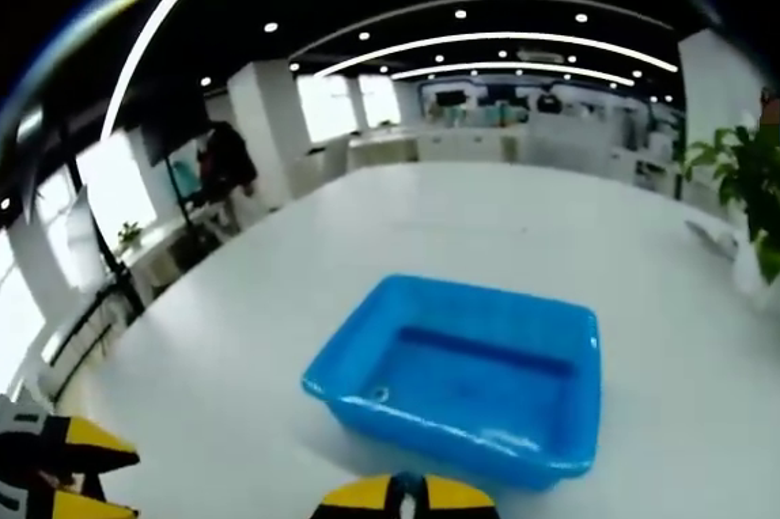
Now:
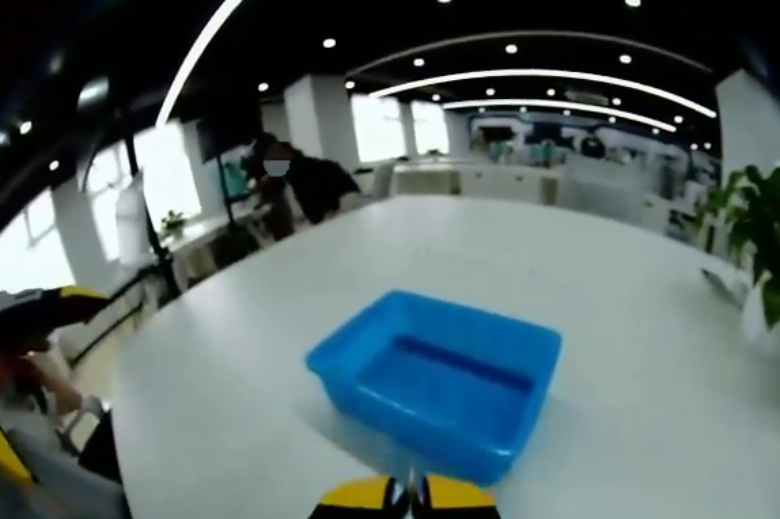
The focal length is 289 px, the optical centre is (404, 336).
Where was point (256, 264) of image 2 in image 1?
[221, 262]
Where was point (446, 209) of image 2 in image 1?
[410, 178]
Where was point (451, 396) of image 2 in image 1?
[479, 392]
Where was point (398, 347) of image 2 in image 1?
[405, 340]
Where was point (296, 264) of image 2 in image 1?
[263, 257]
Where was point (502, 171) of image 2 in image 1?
[459, 135]
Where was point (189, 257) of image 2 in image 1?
[150, 266]
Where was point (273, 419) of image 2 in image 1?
[276, 452]
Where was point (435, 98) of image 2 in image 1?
[383, 70]
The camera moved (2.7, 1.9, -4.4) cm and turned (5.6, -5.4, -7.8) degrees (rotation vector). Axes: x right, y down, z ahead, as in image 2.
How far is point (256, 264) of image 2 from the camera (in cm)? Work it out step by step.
Match in image 1: (221, 262)
Lens distortion: too large to triangulate
Depth ≈ 62.2 cm
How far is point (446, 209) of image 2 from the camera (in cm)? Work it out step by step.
Match in image 1: (410, 178)
Lens distortion: too large to triangulate
Depth ≈ 80.6 cm
